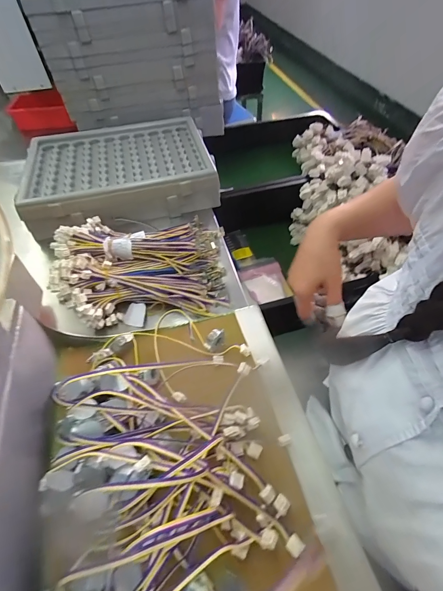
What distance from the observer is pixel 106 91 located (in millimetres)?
789

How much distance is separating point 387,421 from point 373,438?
18 mm

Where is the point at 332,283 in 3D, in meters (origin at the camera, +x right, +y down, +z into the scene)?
(0.141, -0.015, 0.390)

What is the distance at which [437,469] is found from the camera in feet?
0.642

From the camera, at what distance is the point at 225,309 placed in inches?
20.06

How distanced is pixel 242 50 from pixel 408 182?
7.033 feet

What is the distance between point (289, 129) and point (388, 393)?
1.294 meters

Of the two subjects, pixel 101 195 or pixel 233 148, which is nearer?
pixel 101 195

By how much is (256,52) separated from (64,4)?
1.579m

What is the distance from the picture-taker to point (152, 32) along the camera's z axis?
2.368 ft

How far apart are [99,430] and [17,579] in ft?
0.377

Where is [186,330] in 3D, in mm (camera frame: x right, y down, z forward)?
(-48, 47, 423)

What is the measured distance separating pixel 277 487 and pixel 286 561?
6.3 cm

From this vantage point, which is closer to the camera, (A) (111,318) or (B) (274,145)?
(A) (111,318)

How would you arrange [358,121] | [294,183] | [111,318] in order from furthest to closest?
1. [358,121]
2. [294,183]
3. [111,318]

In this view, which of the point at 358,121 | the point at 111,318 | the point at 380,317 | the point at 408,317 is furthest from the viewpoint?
the point at 358,121

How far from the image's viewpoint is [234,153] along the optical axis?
1.244 metres

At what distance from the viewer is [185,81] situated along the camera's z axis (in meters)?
0.797

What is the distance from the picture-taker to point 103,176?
0.672m

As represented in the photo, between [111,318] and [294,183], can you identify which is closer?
[111,318]

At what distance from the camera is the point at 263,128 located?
1.263 meters

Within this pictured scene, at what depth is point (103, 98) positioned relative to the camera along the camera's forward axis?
0.798m

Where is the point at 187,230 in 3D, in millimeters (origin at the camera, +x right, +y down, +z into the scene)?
(-65, -125, 596)
